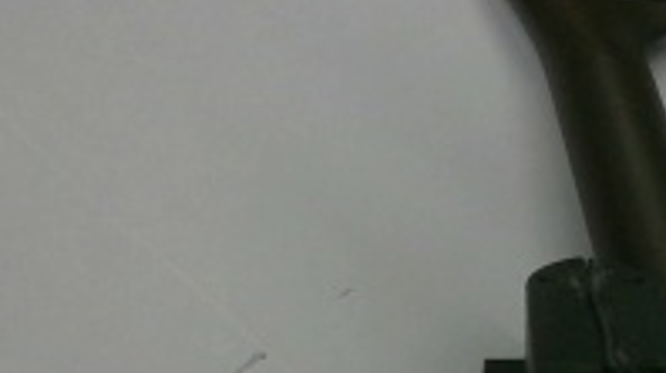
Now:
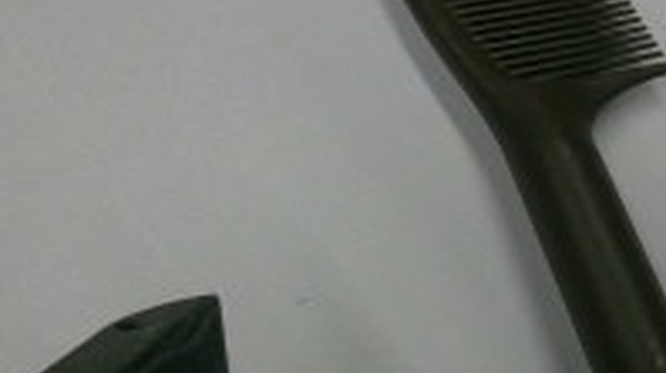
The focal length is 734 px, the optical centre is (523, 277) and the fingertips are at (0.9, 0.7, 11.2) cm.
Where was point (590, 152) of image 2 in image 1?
[637, 68]
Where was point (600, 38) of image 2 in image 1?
out of view
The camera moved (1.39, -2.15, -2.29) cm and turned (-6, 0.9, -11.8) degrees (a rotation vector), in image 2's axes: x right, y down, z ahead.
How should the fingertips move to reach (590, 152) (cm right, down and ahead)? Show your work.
Match in image 1: (637, 68)
Lens distortion: small
Without the rotation = (637, 68) rotated by (6, -0.9, 11.8) degrees = (679, 11)
Shift in y = 11 - 152 = -141 px
Pixels from centre = 11 - 277 = -266 px
Depth = (focal length · move down - pixels from centre · move ahead) / shift = (734 · (-2.15) - (-266) · (-2.29)) / (-141) = (-1578.1 - 609.14) / (-141) = -2187.24 / (-141) = 15.5 cm
Right of the camera = (x - centre x) · depth / focal length = (590 - 523) · 15.5 / 734 = 1.4 cm
Down from the camera = (y - centre y) · depth / focal length = (152 - 277) · 15.5 / 734 = -2.6 cm
From the fingertips = (right, down, depth) - fingertips = (1.4, -2.6, 15.5) - (0.9, 0.7, 11.2) = (0.5, -3.3, 4.3) cm
Between the fingers? no
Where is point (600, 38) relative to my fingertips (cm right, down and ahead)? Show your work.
Match in image 1: out of view, so can't triangulate
Depth by eye ≈ 16.9 cm
Right of the camera = (x - centre x) · depth / focal length = (600 - 523) · 16.9 / 734 = 1.8 cm
Down from the camera = (y - centre y) · depth / focal length = (38 - 277) · 16.9 / 734 = -5.5 cm
From the fingertips = (right, down, depth) - fingertips = (1.8, -5.5, 16.9) - (0.9, 0.7, 11.2) = (0.9, -6.2, 5.7) cm
Between the fingers? no
